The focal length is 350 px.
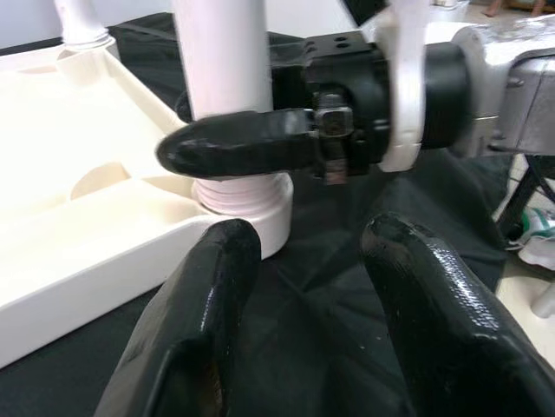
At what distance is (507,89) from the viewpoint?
135 mm

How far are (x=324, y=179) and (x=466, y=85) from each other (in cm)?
6.6

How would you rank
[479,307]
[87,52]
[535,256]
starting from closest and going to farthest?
[479,307] < [87,52] < [535,256]

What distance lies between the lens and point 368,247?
0.094 metres

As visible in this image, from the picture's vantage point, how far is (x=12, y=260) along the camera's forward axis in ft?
0.548

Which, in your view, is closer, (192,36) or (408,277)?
(408,277)

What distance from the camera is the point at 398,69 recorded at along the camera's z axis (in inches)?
5.11

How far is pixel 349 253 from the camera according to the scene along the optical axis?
0.626ft

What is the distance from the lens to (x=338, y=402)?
0.134 m

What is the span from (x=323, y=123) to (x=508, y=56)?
2.86 inches

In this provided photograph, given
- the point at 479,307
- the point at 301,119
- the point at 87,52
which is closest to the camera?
the point at 479,307

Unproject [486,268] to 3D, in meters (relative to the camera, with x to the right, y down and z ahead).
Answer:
(0.110, 0.032, 0.194)

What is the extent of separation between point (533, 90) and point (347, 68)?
0.230 ft

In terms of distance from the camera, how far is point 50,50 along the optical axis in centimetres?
33.7

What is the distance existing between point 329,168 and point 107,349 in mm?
118

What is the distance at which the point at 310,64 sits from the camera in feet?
0.454

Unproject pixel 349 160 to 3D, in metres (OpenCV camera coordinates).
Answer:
(0.027, -0.019, 0.143)

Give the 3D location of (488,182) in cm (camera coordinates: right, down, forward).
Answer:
(14.5, -1.9, 25.1)

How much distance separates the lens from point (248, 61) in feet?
0.463

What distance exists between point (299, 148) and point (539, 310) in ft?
3.442

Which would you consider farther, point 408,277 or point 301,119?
point 301,119

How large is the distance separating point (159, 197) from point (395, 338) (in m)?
0.148

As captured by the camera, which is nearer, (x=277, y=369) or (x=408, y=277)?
(x=408, y=277)
